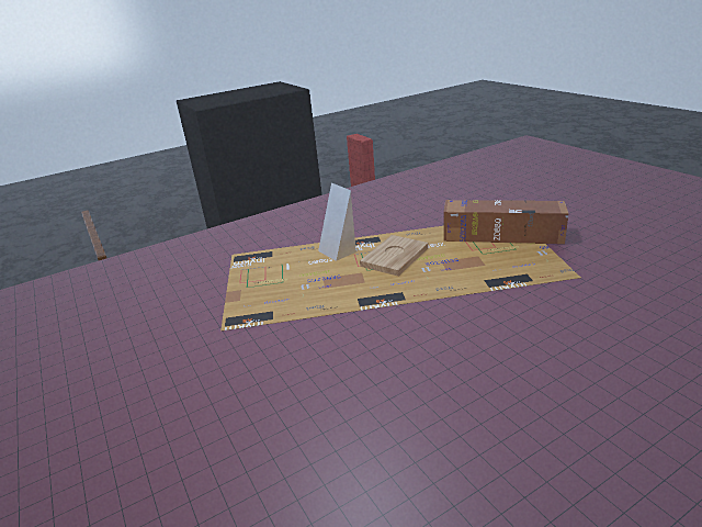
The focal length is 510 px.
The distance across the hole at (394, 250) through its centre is 0.032 metres.
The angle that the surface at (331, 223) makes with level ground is 69°.
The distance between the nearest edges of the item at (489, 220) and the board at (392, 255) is 0.036 metres.
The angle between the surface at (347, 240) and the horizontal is 90°.
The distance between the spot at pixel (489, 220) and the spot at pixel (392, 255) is 0.175 metres.
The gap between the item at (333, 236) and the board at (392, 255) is 0.034 metres.
